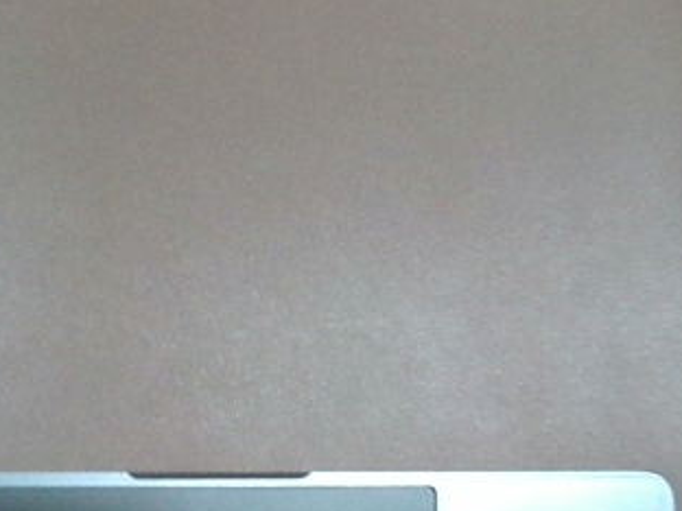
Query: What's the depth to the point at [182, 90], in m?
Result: 0.275 meters
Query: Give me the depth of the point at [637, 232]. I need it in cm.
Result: 30.7 centimeters
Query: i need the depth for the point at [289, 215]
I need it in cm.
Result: 27.5 centimeters
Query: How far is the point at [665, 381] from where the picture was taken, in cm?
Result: 29.8 centimeters
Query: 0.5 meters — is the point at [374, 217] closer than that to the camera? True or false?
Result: True
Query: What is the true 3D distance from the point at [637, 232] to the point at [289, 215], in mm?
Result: 126 millimeters
